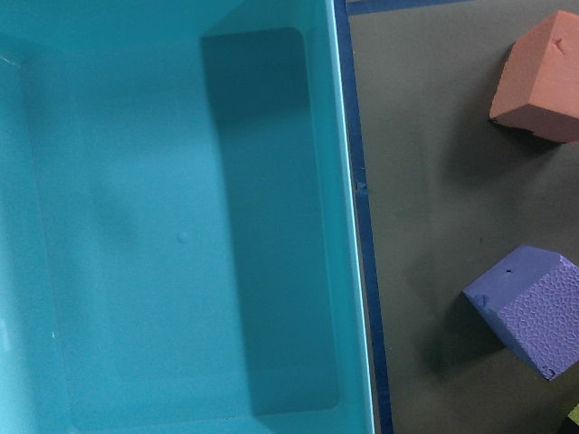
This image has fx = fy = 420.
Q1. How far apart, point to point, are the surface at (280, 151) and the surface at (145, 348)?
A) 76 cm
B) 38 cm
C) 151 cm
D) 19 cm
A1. D) 19 cm

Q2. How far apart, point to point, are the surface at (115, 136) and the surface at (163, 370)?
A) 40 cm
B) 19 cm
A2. B) 19 cm

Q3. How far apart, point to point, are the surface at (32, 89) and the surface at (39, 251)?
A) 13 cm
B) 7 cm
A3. A) 13 cm

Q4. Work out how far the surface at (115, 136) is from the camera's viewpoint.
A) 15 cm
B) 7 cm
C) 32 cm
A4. C) 32 cm

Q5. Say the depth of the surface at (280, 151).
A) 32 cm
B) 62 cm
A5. A) 32 cm

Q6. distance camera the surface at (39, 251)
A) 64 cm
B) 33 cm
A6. B) 33 cm

